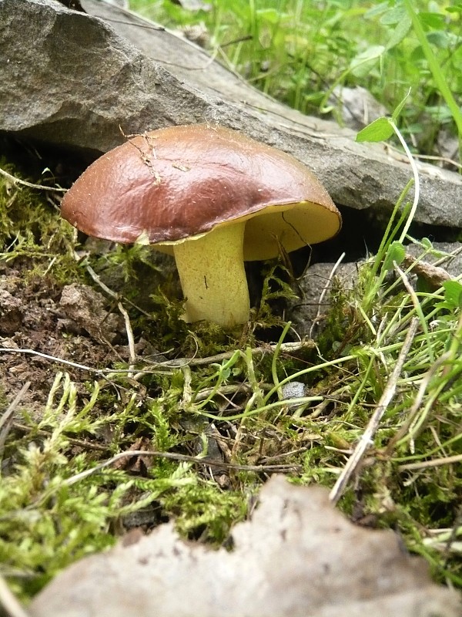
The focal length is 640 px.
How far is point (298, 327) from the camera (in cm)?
20.6
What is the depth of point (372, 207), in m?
0.223
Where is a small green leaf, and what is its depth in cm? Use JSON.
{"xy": [376, 130], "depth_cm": 17.4}
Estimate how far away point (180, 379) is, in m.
0.174
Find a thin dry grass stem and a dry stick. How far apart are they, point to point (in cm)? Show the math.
Thin dry grass stem: pixel (375, 418), depth ≈ 14.5 cm
Dry stick: pixel (183, 459), depth ≈ 14.7 cm
Gap in the image plane ≈ 4.5 cm
Depth gap = 14.7 - 14.5 = 0.2 cm
Distance = √(gap in the image plane² + depth gap²) = √(4.5² + 0.2²) = 4.5 cm
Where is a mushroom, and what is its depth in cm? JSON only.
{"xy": [204, 208], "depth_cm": 15.3}
